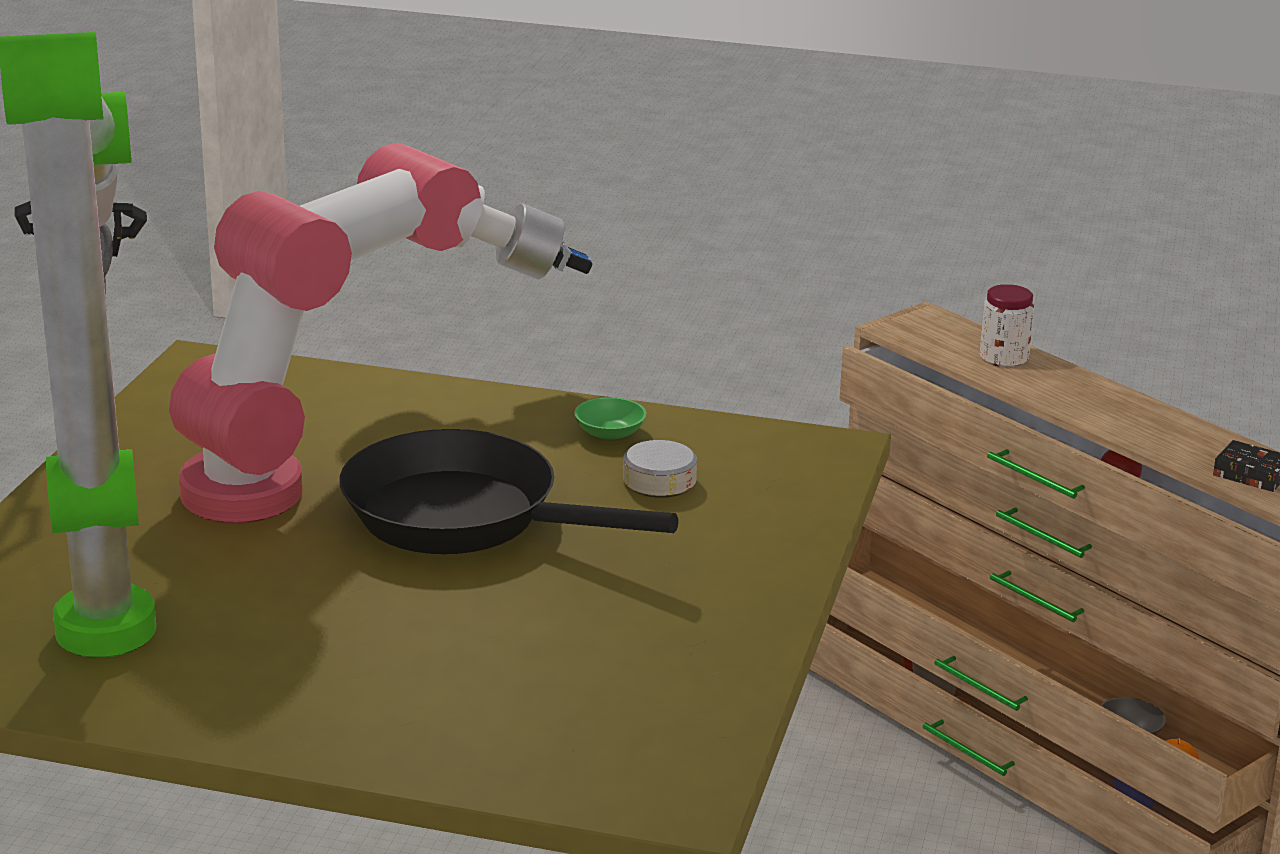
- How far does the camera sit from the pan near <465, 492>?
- 2.66 m
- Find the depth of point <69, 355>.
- 2.19 m
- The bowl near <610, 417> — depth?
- 2.84 m
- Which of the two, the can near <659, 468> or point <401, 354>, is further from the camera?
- point <401, 354>
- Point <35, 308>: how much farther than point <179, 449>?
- 2.50 m
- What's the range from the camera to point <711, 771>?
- 2.19 m
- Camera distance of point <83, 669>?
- 2.32 m
